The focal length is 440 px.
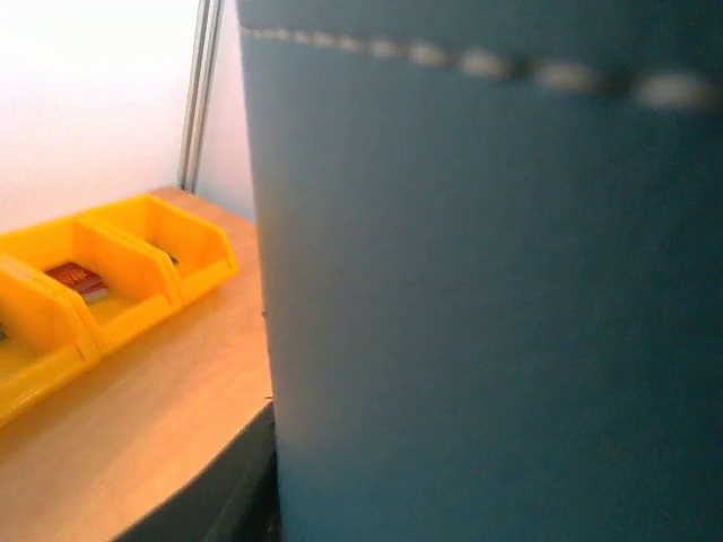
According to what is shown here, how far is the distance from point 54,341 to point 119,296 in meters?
0.124

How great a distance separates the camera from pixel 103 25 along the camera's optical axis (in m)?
0.609

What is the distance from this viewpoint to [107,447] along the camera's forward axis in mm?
394

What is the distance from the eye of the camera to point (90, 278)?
54.9 cm

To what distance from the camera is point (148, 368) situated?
0.482 meters

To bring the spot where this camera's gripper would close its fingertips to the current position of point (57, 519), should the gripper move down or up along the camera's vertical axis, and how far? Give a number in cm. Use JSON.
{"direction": "down", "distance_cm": 15.9}

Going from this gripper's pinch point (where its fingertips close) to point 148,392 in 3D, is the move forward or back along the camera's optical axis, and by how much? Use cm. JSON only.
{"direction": "forward", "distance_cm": 36.1}

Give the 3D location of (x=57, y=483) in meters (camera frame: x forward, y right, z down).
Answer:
(0.356, -0.245, 0.176)

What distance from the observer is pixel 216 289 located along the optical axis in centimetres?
64.0

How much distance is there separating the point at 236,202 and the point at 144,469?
597mm

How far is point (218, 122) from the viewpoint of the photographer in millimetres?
847

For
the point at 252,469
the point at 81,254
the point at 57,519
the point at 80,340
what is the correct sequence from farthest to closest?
the point at 81,254 → the point at 80,340 → the point at 57,519 → the point at 252,469

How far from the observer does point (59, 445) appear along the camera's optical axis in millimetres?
383

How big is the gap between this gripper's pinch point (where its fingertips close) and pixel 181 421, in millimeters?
405

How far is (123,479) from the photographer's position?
375mm

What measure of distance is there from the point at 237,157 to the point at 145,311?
44.5 cm

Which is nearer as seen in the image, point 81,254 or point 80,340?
point 80,340

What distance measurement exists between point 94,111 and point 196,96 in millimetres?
210

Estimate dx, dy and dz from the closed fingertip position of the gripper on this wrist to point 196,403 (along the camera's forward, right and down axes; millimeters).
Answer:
(368, -171, 109)

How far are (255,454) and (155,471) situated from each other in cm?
38.7

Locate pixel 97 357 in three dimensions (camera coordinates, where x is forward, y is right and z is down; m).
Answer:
(0.437, -0.259, 0.089)

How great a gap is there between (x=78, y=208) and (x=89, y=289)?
9.40 inches

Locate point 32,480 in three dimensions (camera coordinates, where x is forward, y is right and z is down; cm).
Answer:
(35.3, -26.2, 17.1)

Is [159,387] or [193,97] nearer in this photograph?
[159,387]

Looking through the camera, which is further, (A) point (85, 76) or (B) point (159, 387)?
(A) point (85, 76)

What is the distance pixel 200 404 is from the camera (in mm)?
463

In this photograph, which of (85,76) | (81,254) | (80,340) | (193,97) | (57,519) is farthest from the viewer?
(193,97)
